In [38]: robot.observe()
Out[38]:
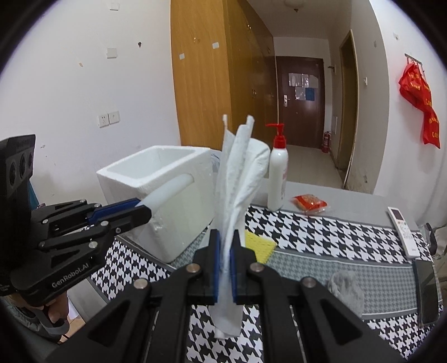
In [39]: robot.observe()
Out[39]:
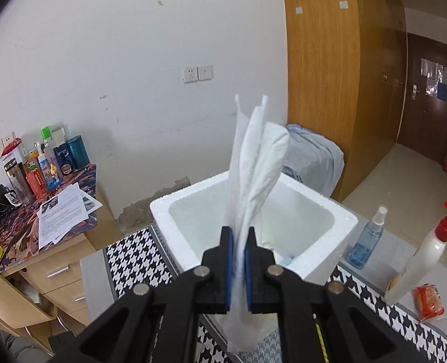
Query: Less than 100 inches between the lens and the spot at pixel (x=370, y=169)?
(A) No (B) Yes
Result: B
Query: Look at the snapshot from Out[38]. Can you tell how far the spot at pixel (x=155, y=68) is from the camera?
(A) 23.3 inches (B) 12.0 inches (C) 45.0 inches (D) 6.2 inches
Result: C
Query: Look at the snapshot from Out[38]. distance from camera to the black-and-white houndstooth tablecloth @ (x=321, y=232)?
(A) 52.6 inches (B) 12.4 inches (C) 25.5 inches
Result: B
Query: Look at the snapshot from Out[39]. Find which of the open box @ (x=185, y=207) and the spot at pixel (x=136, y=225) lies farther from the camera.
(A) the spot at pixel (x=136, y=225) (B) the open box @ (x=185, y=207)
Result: A
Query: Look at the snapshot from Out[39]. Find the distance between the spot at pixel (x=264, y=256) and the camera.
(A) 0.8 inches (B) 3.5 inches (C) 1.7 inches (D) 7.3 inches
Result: B
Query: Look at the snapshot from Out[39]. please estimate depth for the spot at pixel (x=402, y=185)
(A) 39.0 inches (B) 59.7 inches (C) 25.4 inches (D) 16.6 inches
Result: B
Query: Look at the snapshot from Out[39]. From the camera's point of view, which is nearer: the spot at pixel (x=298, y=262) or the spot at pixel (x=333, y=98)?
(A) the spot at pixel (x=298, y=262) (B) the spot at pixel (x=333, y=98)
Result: A
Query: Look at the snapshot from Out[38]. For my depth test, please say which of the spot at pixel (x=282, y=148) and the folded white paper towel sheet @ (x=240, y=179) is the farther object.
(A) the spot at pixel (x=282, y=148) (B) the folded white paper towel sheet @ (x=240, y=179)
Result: A
